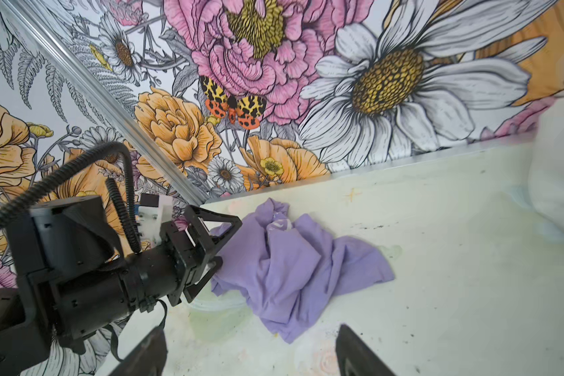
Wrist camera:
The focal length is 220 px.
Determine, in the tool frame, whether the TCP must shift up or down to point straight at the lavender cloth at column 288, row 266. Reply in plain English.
You'd move down.
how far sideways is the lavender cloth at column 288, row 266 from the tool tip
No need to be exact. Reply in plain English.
Should be 0.06 m to the right.
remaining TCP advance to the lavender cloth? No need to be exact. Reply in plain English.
Around 0.20 m forward.
